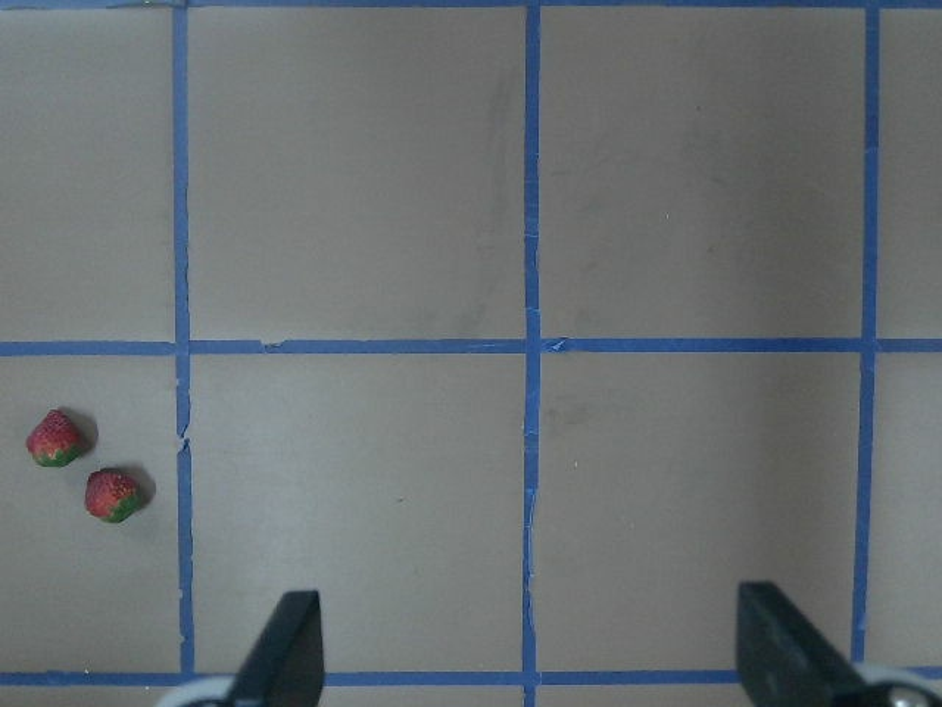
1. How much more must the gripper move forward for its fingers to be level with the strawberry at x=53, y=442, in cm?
Estimated 28.4 centimeters.
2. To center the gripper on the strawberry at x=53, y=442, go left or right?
The strawberry at x=53, y=442? left.
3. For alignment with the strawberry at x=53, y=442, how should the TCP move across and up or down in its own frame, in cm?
It's 29.2 centimeters to the left and 2.9 centimeters down in the gripper's frame.
